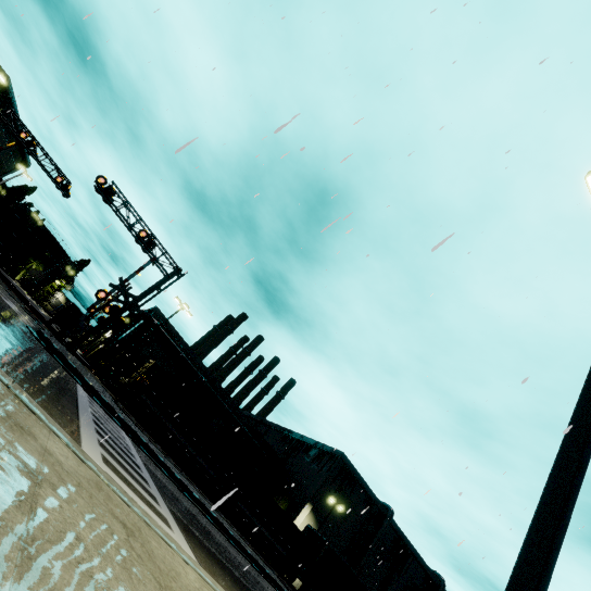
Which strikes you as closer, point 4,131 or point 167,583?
point 167,583

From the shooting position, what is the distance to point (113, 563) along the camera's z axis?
1.94 meters

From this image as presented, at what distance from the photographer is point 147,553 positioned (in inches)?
104

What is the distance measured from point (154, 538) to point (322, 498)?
49.3 m

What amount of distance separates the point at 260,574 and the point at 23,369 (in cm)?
1598

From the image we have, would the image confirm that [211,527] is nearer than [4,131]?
Yes

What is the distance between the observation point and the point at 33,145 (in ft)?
90.9

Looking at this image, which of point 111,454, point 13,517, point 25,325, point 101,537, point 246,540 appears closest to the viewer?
point 13,517

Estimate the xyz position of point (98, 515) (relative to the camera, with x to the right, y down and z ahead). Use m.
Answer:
(-1.42, 1.57, 2.34)

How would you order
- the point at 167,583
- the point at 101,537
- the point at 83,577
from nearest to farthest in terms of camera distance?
the point at 83,577 → the point at 101,537 → the point at 167,583

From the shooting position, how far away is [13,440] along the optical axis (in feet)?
6.81

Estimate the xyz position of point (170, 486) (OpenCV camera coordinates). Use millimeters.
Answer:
(-4532, 6830, 11933)

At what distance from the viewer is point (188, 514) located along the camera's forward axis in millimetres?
10012

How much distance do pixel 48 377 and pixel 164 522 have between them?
4.23 m

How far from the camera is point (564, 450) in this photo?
11.4 ft

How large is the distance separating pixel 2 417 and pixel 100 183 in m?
23.8

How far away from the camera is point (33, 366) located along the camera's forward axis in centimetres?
690

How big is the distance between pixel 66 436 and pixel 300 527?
161 feet

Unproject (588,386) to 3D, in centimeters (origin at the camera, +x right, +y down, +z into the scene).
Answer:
(312, 99, 391)

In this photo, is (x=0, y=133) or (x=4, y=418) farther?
(x=0, y=133)

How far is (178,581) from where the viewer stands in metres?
2.77

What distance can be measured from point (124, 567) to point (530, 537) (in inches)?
127

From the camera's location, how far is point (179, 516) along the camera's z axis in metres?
8.09
